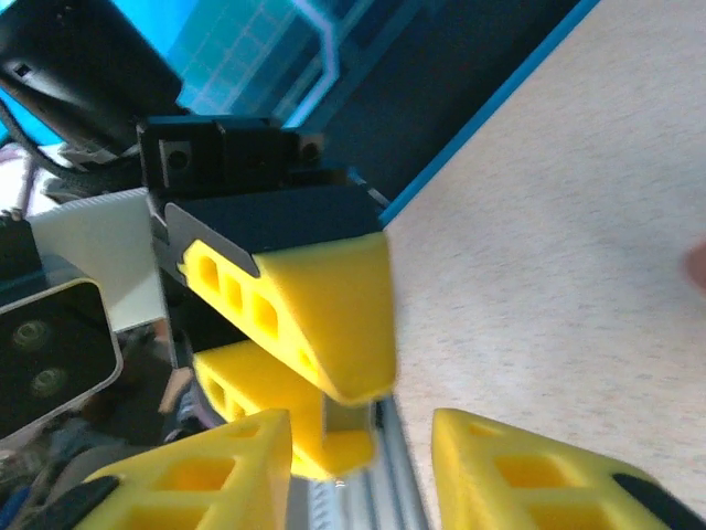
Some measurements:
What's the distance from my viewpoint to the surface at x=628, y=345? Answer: Roughly 28.8 centimetres.
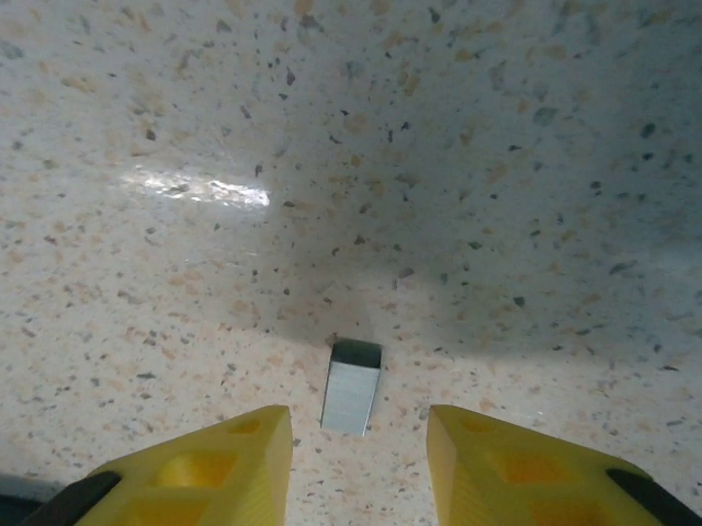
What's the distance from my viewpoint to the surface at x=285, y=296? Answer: Roughly 10.1 centimetres.
